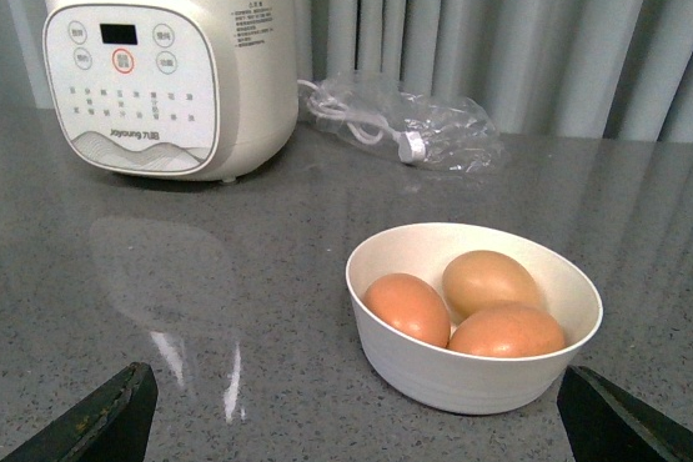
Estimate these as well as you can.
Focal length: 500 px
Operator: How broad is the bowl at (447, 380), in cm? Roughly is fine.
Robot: About 11 centimeters across.
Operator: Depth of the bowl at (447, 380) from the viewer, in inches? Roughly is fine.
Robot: Somewhere near 8 inches.
